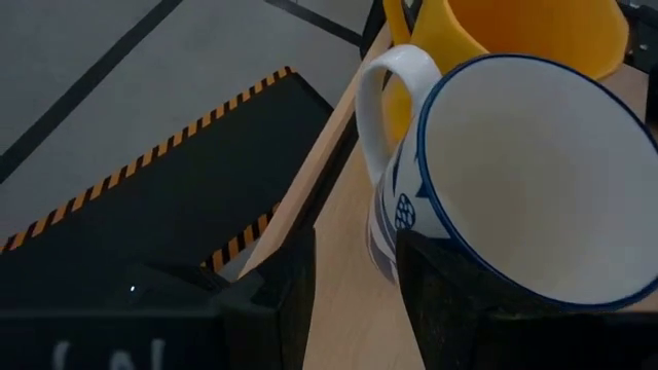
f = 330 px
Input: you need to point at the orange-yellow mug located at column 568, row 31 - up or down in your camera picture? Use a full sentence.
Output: In the gripper's camera frame, the direction toward the orange-yellow mug located at column 568, row 31 is up.
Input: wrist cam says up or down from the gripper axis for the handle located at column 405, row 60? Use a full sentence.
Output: In the camera picture, the jaws need to travel toward the handle located at column 405, row 60 by going up.
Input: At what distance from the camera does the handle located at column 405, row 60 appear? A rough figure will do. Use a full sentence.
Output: The distance from the camera to the handle located at column 405, row 60 is 5 inches.
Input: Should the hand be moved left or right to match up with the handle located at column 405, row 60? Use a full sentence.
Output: Relative to the gripper, the handle located at column 405, row 60 is on the right.
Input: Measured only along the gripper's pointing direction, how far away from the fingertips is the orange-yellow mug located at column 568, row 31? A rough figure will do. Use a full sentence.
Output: The orange-yellow mug located at column 568, row 31 lies ahead of the gripper tips, along the gripper axis, by 3 inches.
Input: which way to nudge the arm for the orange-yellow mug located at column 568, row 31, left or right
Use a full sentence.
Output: With the gripper as reference, the orange-yellow mug located at column 568, row 31 sits to the right.
